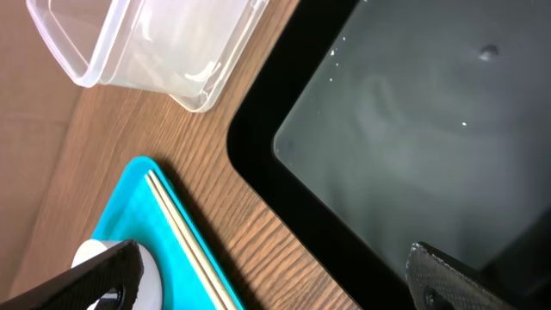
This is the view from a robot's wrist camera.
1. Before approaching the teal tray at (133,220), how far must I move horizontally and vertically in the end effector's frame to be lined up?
16.8 cm left, then 13.8 cm down
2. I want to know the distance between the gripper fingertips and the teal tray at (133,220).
29.3 cm
